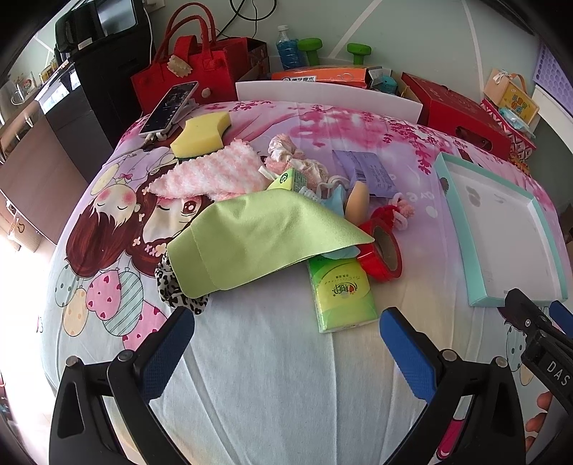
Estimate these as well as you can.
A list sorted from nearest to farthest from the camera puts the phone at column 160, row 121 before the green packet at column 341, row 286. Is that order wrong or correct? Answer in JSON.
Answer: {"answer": "wrong"}
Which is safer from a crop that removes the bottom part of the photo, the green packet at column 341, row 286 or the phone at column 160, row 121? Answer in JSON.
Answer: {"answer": "the phone"}
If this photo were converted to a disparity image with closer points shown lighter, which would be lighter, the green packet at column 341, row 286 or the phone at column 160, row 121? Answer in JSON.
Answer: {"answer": "the green packet"}
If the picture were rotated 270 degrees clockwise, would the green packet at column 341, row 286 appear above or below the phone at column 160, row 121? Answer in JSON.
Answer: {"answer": "above"}
